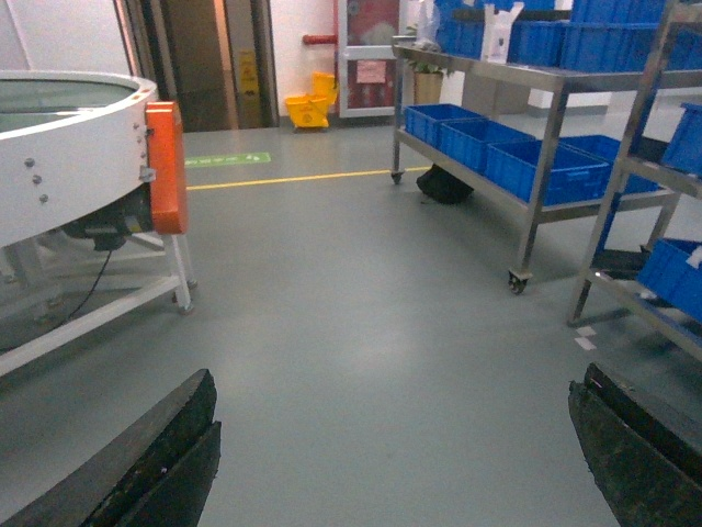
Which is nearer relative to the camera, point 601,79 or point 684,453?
point 684,453

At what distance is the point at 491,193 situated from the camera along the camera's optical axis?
6.614 feet

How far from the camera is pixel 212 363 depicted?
1.545 m

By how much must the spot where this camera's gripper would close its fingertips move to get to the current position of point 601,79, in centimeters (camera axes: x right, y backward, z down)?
(84.6, -146.3, -71.3)

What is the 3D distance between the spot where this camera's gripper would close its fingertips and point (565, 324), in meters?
1.869

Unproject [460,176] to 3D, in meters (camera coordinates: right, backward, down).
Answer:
(0.508, -2.267, -0.500)

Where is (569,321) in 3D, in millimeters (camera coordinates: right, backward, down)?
(833, -1762, 189)

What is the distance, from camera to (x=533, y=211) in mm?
1756

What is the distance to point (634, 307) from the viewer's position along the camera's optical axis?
1444 mm

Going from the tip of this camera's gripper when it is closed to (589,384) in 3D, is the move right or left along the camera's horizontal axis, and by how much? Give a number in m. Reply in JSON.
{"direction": "right", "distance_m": 0.043}

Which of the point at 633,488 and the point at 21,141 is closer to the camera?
the point at 633,488

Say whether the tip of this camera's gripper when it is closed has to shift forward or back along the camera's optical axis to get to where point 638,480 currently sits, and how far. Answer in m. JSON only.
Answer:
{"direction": "back", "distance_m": 0.020}

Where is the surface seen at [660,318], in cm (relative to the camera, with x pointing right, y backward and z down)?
(92.6, -135.9, 13.9)

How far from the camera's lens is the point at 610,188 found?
4.842 feet

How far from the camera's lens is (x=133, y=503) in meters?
0.070

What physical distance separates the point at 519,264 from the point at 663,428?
6.324 ft

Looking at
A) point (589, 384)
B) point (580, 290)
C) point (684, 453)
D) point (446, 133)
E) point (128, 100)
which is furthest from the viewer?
point (446, 133)

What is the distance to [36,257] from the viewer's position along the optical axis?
1.691 m

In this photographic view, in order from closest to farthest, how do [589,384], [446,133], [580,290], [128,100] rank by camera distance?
[589,384]
[128,100]
[580,290]
[446,133]

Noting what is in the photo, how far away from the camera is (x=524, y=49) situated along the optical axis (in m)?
2.029

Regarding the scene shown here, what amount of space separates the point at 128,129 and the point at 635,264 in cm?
182.0

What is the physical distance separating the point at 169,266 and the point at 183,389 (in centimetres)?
174.1

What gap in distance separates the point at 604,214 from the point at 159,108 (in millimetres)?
1511

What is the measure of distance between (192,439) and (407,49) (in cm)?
286.3

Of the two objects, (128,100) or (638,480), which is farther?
(128,100)

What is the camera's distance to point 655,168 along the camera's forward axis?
1309 millimetres

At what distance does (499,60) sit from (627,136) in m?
0.871
